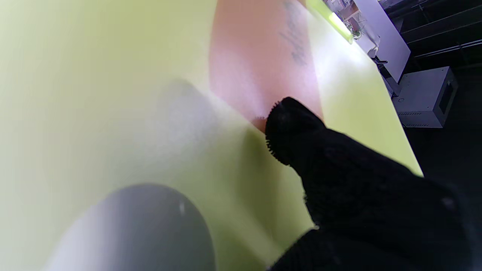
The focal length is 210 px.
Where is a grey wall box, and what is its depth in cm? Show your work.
Pixel: (422, 104)
Opposite edges: (421, 71), (431, 127)
Apparent size = sqrt((431 - 421)^2 + (127 - 71)^2) = 57 px
Actual size: about 61.3 cm
Depth = focal length * actual size / apparent size = 210 * 61.3 / 57 = 225.8 cm
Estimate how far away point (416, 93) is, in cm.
213.1
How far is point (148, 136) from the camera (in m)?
0.086
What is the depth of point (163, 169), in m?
0.086
